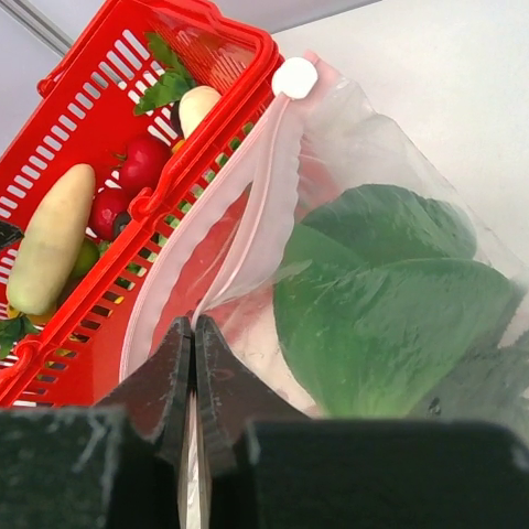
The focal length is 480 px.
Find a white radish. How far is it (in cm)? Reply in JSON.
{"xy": [50, 248], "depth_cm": 55.4}
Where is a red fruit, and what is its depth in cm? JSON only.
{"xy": [110, 201], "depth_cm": 60.9}
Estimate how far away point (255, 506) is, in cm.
3.1
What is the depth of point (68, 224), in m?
0.56
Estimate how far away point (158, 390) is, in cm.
8.7
